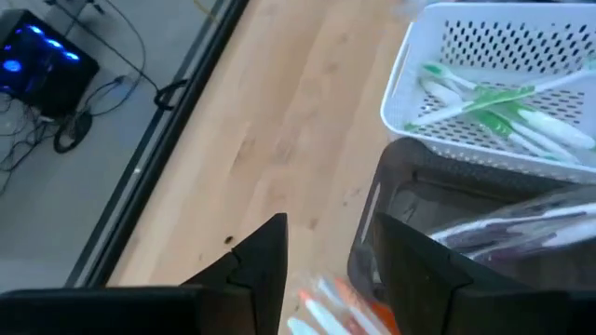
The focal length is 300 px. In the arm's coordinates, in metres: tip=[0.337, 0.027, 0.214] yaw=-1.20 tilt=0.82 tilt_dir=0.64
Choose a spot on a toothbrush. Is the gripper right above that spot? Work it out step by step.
Toothbrush: pixel (547, 124)
Spot straight below the gripper: (366, 271)
Gap right in the image ≈ 0.169 m
Gap up in the image ≈ 0.119 m
Image right, in the arm's axes = (cos(yaw), sin(yaw)) = (cos(-1.20), sin(-1.20)) = (0.362, -0.932)
Image up, in the arm's axes = (-sin(yaw), cos(yaw)) = (0.932, 0.362)
Move = gap right × image right + gap up × image up = 0.169 × (0.362, -0.932) + 0.119 × (0.932, 0.362) = (0.172, -0.114) m
New position = tip + move = (0.337, 0.027) + (0.172, -0.114) = (0.509, -0.087) m
Distance to move = √(0.172² + (-0.114)²) = 0.206 m
Lined up (within 0.02 m)? 0.206 ≥ 0.02, so no
